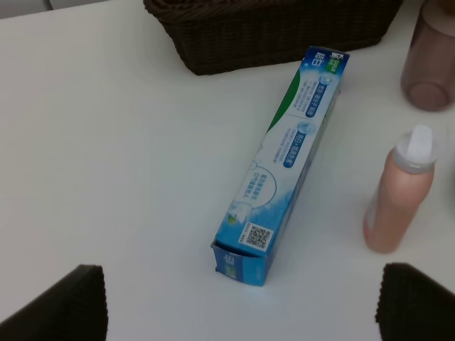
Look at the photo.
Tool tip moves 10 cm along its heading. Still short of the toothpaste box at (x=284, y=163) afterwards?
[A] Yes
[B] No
A
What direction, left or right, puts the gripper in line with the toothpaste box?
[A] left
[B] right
B
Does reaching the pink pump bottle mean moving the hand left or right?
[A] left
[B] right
B
